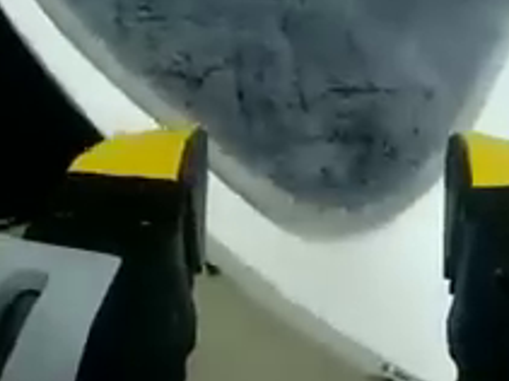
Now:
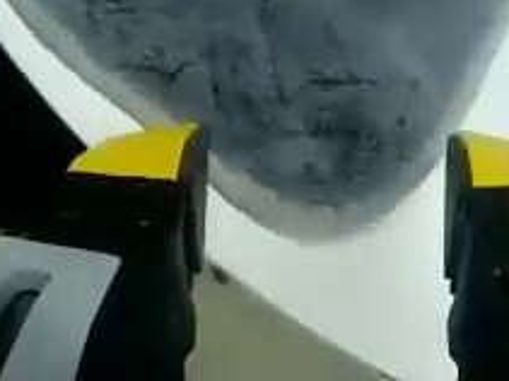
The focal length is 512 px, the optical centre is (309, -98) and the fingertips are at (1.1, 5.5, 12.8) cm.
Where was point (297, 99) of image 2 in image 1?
[318, 106]
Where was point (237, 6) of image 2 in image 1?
[262, 14]
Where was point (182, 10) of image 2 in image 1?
[210, 18]
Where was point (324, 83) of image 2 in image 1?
[344, 91]
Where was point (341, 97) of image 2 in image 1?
[359, 105]
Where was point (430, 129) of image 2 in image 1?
[441, 136]
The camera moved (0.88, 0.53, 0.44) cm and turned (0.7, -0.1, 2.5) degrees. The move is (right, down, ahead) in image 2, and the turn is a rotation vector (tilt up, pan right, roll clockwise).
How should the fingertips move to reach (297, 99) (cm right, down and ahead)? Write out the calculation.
Match in image 1: (318, 106)
Lens distortion: significant, but it mostly cancels in the depth
With the camera's turn undone = (318, 106) rotated by (-0.7, 0.1, -2.5) degrees = (328, 113)
Parallax in x = 328 - 297 = 31 px
Pixels from centre = 328 - 309 = 19 px
Depth = (focal length * move right - pixels from centre * move ahead) / parallax = (512 * 0.88 - 19 * 0.44) / 31 = (450.56 - 8.36) / 31 = 442.2 / 31 = 14.3 cm
Right of the camera: about -0.4 cm
Down from the camera: about 5.8 cm
From the fingertips = (right, down, depth) - fingertips = (-0.4, 5.8, 14.3) - (1.1, 5.5, 12.8) = (-1.5, 0.3, 1.5) cm
Would closing now pinch that exact spot? no
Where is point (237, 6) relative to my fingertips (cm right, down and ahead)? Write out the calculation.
Match in image 1: (262, 14)
Lens distortion: small
With the camera's turn undone = (262, 14) rotated by (-0.7, 0.1, -2.5) degrees = (268, 22)
Parallax in x = 268 - 237 = 31 px
Pixels from centre = 268 - 309 = -41 px
Depth = (focal length * move right - pixels from centre * move ahead) / parallax = (512 * 0.88 - (-41) * 0.44) / 31 = (450.56 - (-18.04)) / 31 = 468.6 / 31 = 15.1 cm
Right of the camera = (x - centre x) * depth / focal length = (237 - 309) * 15.1 / 512 = -2.1 cm
Down from the camera = (y - centre y) * depth / focal length = (6 - (-98)) * 15.1 / 512 = 3.1 cm
From the fingertips = (right, down, depth) - fingertips = (-2.1, 3.1, 15.1) - (1.1, 5.5, 12.8) = (-3.2, -2.4, 2.3) cm
Would closing now pinch that exact spot? no
